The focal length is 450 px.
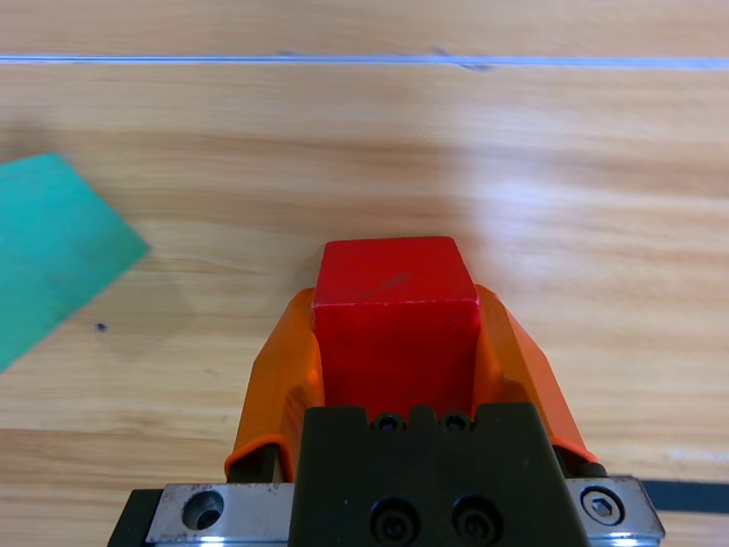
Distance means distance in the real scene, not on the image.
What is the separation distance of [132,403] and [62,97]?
0.116m

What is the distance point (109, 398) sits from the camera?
180 mm

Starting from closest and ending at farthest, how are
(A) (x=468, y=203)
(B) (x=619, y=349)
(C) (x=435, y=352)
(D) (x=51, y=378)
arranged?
(C) (x=435, y=352)
(A) (x=468, y=203)
(B) (x=619, y=349)
(D) (x=51, y=378)

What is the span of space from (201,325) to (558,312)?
125mm

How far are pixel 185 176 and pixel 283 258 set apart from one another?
0.039 m

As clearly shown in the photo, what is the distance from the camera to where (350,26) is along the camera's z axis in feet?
0.380

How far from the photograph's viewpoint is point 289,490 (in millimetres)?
77

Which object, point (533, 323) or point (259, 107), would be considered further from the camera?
point (533, 323)

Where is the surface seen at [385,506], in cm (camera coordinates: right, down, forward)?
(0.3, 3.3, 6.5)

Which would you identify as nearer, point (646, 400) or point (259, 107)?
point (259, 107)

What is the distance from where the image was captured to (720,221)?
0.436 ft

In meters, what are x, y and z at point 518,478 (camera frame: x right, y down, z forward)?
(0.023, 0.030, 0.067)

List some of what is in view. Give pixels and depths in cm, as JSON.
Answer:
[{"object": "green cube", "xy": [51, 256], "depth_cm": 11.5}, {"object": "red cube", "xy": [393, 325], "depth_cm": 11.0}]

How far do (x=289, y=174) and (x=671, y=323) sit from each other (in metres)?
0.135

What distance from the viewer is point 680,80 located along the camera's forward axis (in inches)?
4.59

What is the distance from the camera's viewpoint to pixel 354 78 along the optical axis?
121 millimetres

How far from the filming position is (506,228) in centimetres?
13.8

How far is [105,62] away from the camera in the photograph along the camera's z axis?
0.123 m
